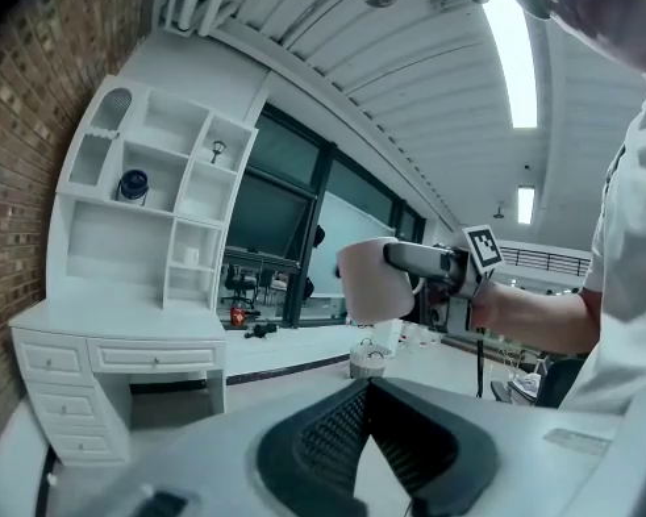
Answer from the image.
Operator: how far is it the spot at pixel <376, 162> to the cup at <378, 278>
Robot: 277.1 centimeters.
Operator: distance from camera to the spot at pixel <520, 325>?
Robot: 18.4 centimeters.
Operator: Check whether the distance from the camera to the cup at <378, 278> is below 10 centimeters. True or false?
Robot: False.
